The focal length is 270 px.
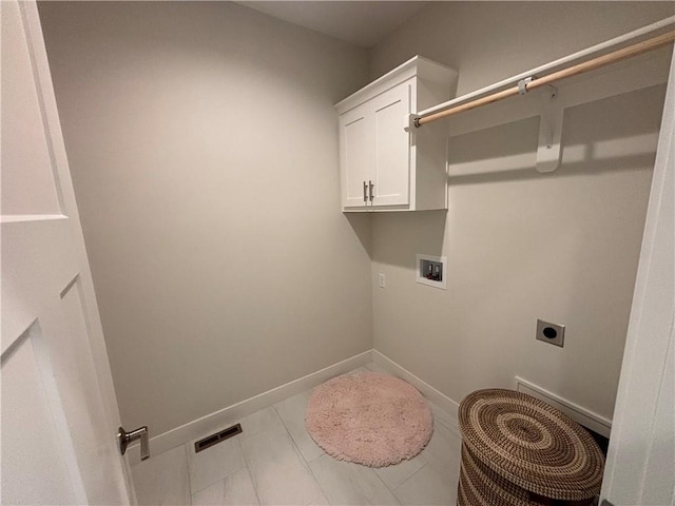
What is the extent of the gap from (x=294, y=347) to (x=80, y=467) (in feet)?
5.68

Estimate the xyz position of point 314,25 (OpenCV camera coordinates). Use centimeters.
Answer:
(-15, -152, 180)

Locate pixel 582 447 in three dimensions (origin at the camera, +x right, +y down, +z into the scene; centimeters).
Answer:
(92, 73, 101)

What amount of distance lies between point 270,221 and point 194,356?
99 cm

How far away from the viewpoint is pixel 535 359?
1385 mm

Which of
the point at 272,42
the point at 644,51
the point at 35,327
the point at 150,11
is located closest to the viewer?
the point at 35,327

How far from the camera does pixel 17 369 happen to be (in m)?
0.28

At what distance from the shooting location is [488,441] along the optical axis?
1048 mm

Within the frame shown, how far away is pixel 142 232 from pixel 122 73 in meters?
0.81

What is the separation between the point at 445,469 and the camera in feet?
4.85

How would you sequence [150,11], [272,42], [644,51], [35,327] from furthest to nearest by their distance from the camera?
1. [272,42]
2. [150,11]
3. [644,51]
4. [35,327]

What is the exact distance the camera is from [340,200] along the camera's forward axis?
83.7 inches

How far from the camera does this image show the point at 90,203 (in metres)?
1.36

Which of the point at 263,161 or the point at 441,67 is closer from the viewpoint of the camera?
the point at 441,67

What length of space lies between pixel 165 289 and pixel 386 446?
160cm

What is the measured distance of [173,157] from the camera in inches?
59.9

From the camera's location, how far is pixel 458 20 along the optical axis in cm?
149

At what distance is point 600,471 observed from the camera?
91 cm

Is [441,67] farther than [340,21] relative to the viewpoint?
No

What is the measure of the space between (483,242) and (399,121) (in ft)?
2.75

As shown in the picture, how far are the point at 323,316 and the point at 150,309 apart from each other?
1.16 meters

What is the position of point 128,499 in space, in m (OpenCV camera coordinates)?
(-0.56, 0.66, 0.72)

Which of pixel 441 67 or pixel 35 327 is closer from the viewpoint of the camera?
pixel 35 327
